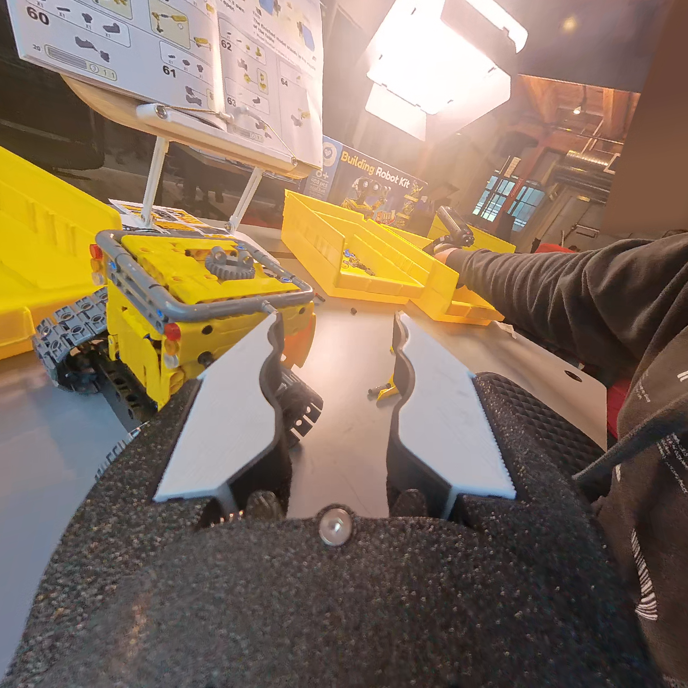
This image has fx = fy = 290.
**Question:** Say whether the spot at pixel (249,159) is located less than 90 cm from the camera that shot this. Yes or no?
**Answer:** Yes.

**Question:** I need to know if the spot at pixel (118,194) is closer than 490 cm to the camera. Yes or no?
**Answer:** Yes.

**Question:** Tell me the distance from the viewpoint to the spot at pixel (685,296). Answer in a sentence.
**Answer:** That's 27.2 cm.

